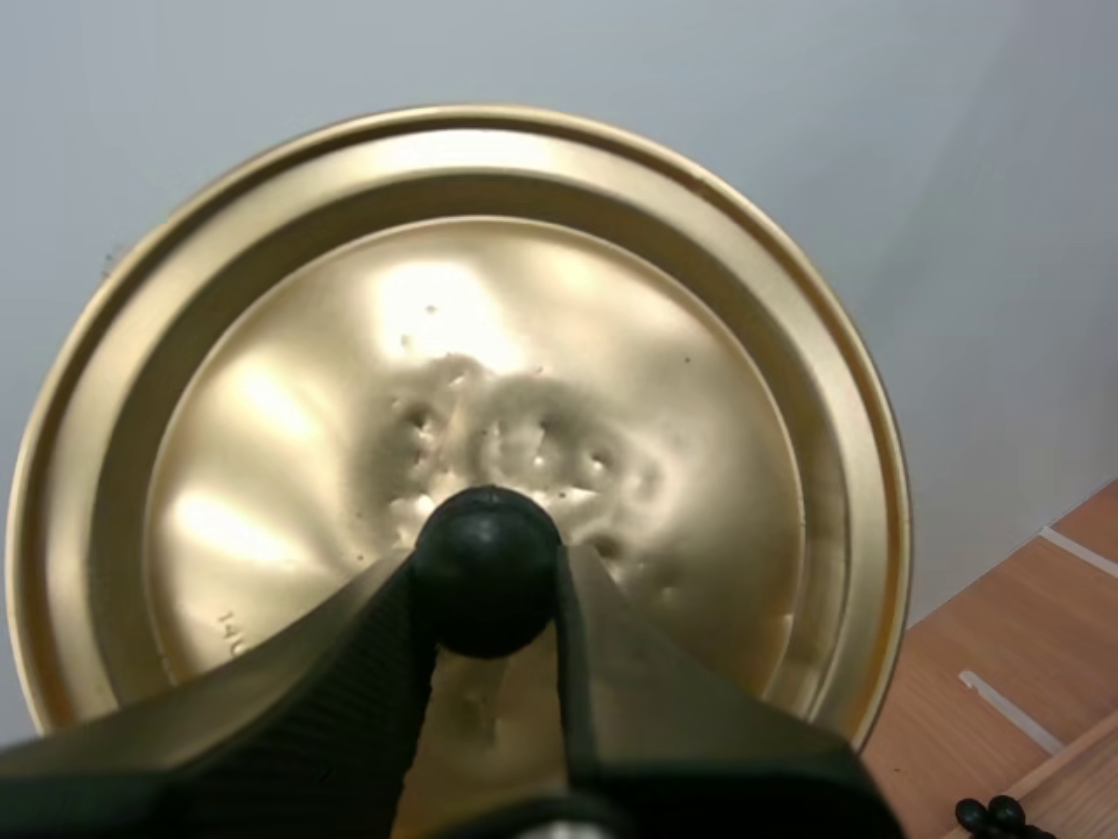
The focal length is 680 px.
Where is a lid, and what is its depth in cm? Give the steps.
Pixel: (421, 305)
Edges: (34, 414), (893, 427)
Size in pixels = sqrt((893 - 34)**2 + (427 - 414)**2) = 859 px
Actual size ~ 19.3 cm
Distance = focal length * actual size / size in pixels = 680 * 19.3 / 859 = 15.3 cm
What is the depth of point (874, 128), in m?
0.401
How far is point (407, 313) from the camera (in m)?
0.165
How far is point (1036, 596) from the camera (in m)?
0.594
